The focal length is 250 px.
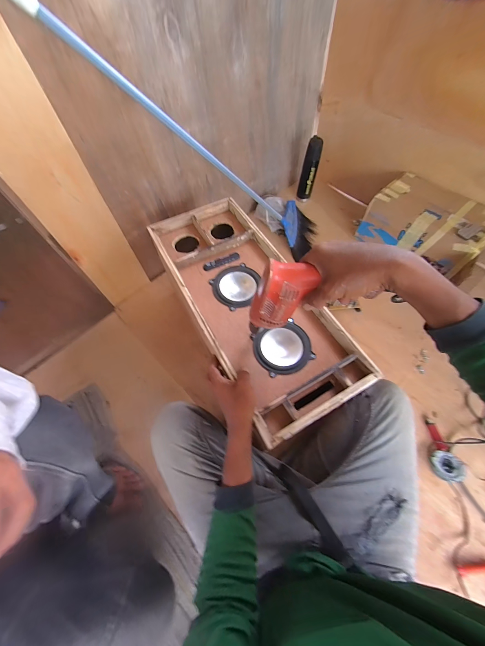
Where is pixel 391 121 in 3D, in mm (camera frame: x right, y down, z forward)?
(529, -714, 886)

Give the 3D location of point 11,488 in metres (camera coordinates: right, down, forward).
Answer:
(-0.191, 0.136, 0.206)

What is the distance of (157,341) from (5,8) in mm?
729

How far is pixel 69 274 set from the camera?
107.1 centimetres

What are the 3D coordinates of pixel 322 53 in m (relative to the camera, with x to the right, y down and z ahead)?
(0.279, -0.944, 0.877)

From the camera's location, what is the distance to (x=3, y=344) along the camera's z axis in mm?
916

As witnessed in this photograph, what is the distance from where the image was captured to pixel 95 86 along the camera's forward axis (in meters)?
0.54

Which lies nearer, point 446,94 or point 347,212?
point 446,94

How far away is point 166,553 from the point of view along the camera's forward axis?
603 millimetres

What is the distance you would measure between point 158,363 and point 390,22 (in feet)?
4.03

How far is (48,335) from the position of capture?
3.157ft

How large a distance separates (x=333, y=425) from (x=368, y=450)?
0.09m

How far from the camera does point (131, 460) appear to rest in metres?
0.70

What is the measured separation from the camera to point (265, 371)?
1.736ft

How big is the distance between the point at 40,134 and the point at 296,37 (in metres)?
0.81

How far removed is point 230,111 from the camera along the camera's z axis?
2.539 feet

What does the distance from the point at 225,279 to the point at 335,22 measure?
0.94m

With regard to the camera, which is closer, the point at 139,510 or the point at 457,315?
the point at 457,315

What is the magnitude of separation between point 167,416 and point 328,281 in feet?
1.35

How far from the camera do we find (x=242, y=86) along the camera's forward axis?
752 millimetres

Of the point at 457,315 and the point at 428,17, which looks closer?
the point at 457,315

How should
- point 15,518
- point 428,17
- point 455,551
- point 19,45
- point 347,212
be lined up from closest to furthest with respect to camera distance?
point 15,518, point 19,45, point 455,551, point 428,17, point 347,212

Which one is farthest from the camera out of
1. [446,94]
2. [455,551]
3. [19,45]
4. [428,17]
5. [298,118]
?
[298,118]
